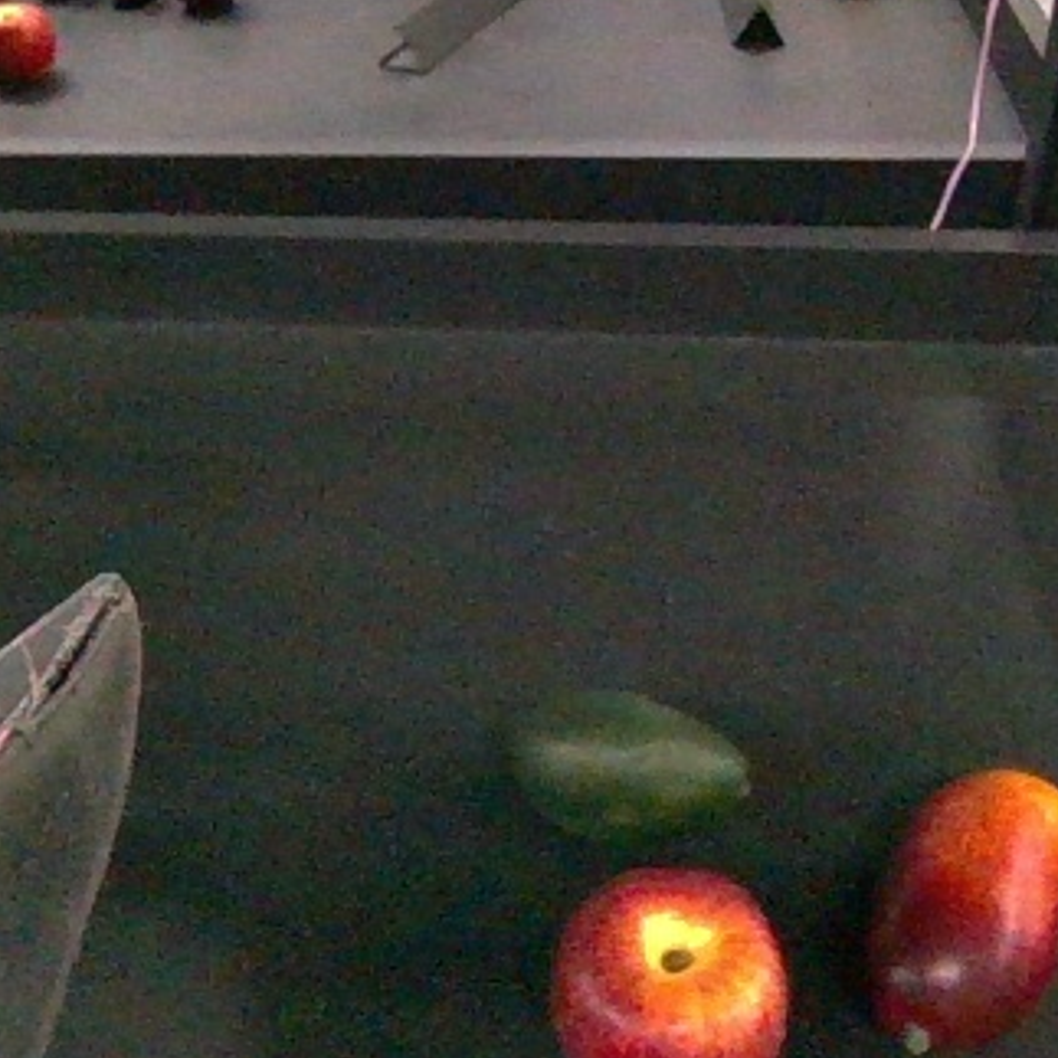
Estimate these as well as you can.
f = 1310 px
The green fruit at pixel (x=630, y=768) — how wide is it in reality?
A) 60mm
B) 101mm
A

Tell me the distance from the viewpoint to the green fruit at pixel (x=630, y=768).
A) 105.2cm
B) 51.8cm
B

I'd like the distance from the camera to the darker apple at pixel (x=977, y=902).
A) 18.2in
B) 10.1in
A

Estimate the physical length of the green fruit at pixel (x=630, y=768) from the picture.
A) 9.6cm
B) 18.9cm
A

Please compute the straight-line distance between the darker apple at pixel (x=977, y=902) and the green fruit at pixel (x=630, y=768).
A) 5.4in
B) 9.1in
A

